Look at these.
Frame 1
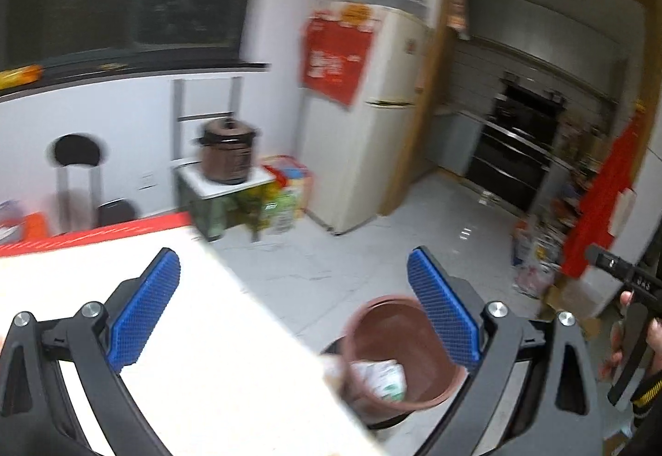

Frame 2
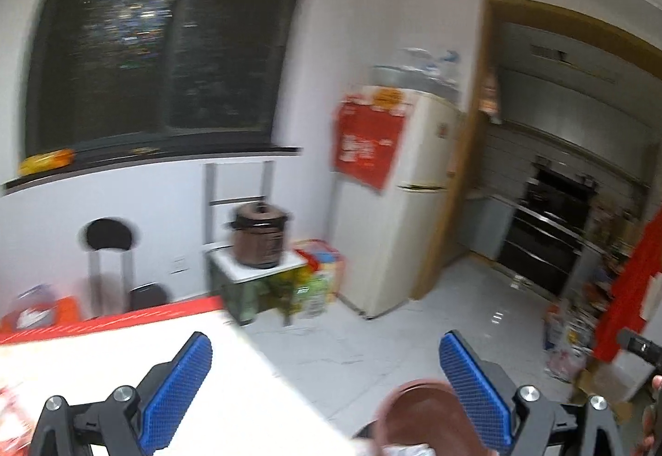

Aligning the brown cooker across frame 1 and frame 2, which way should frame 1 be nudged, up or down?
Down.
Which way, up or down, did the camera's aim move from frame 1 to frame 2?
Up.
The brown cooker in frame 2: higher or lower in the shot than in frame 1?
Lower.
